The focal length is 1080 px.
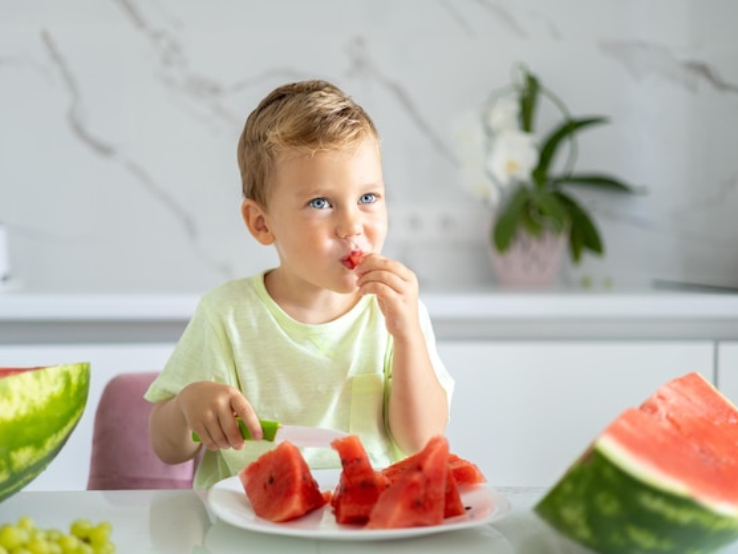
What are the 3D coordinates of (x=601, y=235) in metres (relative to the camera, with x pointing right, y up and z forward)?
(0.67, 0.12, 3.14)

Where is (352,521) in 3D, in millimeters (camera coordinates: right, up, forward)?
(-14, -207, 916)

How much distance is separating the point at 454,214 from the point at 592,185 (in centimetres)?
40

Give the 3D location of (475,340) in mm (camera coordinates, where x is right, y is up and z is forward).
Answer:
(256, -153, 2590)

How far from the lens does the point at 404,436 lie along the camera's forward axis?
1412mm

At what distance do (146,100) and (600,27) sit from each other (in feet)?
4.29

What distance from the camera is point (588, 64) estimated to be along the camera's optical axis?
3115 millimetres

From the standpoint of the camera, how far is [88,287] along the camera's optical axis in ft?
9.71

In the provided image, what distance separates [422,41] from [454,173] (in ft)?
1.25

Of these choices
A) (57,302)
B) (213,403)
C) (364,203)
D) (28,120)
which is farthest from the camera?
(28,120)

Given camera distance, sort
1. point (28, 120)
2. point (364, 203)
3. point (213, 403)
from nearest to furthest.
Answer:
1. point (213, 403)
2. point (364, 203)
3. point (28, 120)

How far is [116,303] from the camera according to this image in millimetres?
2464

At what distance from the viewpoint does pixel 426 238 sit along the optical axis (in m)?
3.08

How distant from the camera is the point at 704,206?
318 cm

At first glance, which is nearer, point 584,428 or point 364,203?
point 364,203

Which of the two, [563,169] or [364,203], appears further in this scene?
[563,169]

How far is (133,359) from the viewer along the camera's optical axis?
2461 mm

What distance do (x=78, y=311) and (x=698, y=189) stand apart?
1.81 meters

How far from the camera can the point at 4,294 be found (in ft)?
8.37

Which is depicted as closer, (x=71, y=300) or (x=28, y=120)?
(x=71, y=300)

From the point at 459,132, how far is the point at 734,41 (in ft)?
2.92

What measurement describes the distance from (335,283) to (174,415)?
0.27 meters

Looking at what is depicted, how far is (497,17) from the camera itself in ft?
10.1
